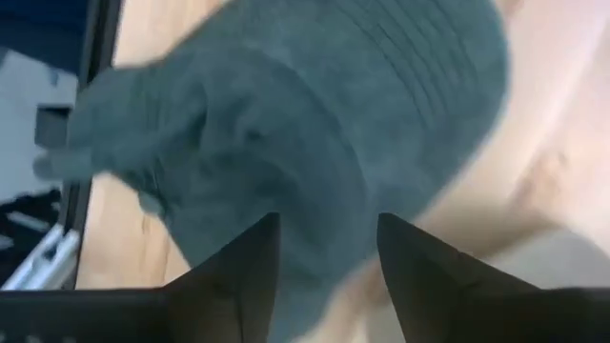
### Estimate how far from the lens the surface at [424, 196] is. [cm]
Around 16.1 cm.

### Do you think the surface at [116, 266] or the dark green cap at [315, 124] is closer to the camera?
Closer: the dark green cap at [315, 124]

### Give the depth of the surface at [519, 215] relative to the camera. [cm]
The camera is 16.5 cm from the surface at [519, 215].

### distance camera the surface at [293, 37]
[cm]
Maybe 14.0 cm.

